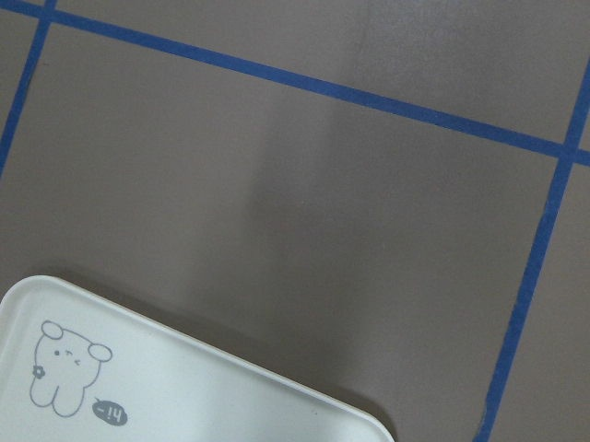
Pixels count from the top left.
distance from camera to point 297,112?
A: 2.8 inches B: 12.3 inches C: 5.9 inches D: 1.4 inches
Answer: B: 12.3 inches
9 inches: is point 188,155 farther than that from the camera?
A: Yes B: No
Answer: A: Yes
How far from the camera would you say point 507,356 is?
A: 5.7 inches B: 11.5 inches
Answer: B: 11.5 inches
